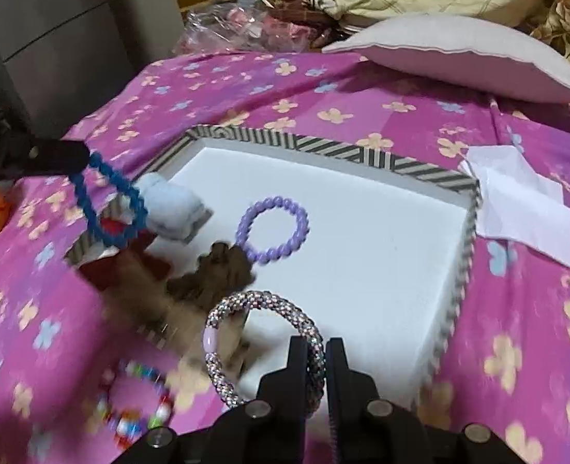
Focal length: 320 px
Weighing the spot at pixel x=95, y=449 against the spot at pixel x=444, y=110 for camera distance, the nearer is the spot at pixel x=95, y=449.
From the viewpoint of this photo, the spot at pixel x=487, y=351 is 7 inches away.
Looking at the spot at pixel x=337, y=163 and the spot at pixel x=414, y=117, the camera sits closer to the spot at pixel x=337, y=163.
The direct distance between the spot at pixel x=444, y=110 and the spot at pixel x=75, y=352 works out to 21 inches.
Looking through the camera, the spot at pixel x=511, y=339 is about 6 inches away.
